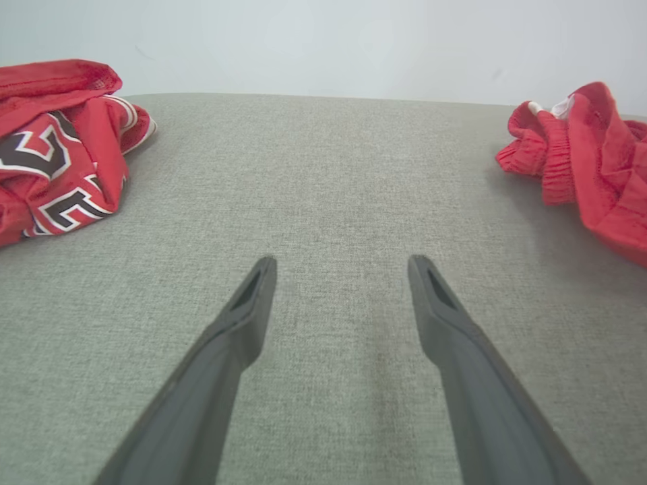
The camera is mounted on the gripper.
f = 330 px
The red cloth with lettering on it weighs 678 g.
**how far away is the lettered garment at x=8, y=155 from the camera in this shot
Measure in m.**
0.189 m.

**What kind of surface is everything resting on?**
A flat, grey-green, finely textured surface

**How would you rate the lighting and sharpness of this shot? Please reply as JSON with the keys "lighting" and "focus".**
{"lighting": "soft and even", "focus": "mostly clear, slightly soft"}

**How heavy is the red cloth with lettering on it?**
The red cloth with lettering weighs 678 g.

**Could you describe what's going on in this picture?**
Two crumpled pieces of red fabric lie at the left and right sides of a grey-green surface, the left one with bold dark lettering outlined in white. Two dark gripper fingers reach in from the bottom edge, with nothing between them. A plain pale wall or panel runs along the top.

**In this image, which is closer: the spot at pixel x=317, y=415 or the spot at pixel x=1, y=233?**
The spot at pixel x=317, y=415.

